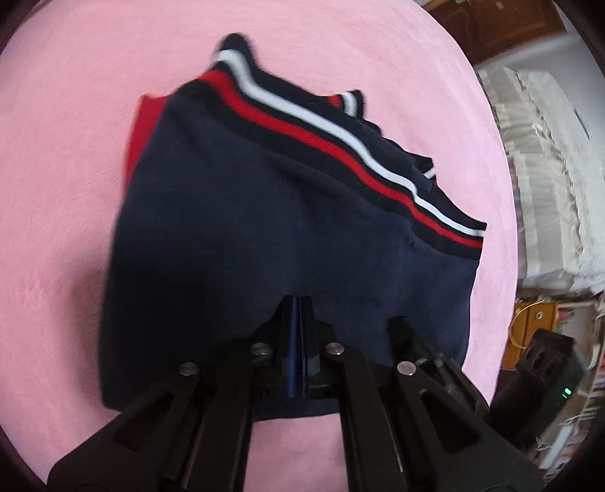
### Can you tell how far the spot at pixel (278, 406) is from the camera?
5.0in.

### how much further is the spot at pixel (449, 90) than the spot at pixel (340, 213) from the cam
8.4in.

### Please tell me the depth of the spot at pixel (318, 85) as seen from the camera.
6.7in.

### closest to cam between the spot at pixel (365, 210) and the spot at pixel (177, 352)?
The spot at pixel (177, 352).

### In this picture, how far from the camera is the spot at pixel (408, 70)?
10.6in.

### In the actual world, the spot at pixel (278, 406) is how far from the spot at pixel (365, 210)?
5.8in.

### How far is the spot at pixel (177, 352) to the spot at pixel (340, 213)?
5.1in.

